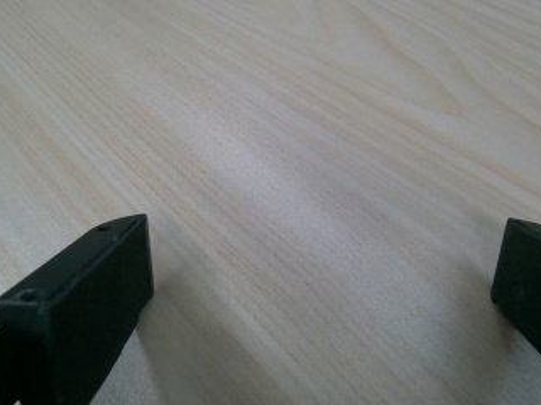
From the camera's viewpoint, the farther of the point at (210, 97) and the point at (387, 272) is the point at (210, 97).
Of the point at (460, 350) and the point at (337, 120), the more remote from the camera is the point at (337, 120).
The point at (19, 159) sits 0.122 m from the camera.
From where the picture was taken, the point at (360, 149) is about 0.119 m away.
